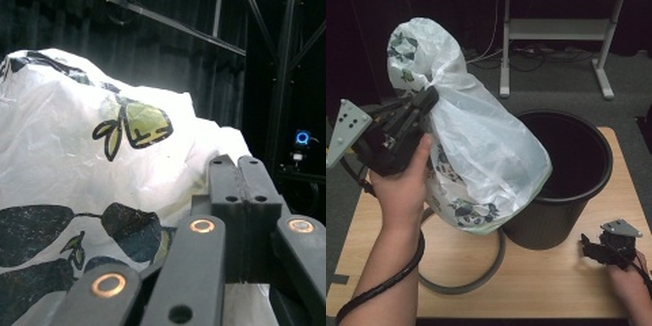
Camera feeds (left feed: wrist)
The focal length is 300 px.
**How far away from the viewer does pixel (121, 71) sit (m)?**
Depth: 2.099 m.

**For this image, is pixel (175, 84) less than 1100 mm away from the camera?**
No.

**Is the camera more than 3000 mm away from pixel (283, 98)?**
No.

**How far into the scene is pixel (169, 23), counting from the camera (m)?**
It's 2.171 m away.

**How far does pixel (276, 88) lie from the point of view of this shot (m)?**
Roughly 1.526 m.

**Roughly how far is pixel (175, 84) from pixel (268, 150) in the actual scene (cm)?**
That's roughly 104.5 cm.

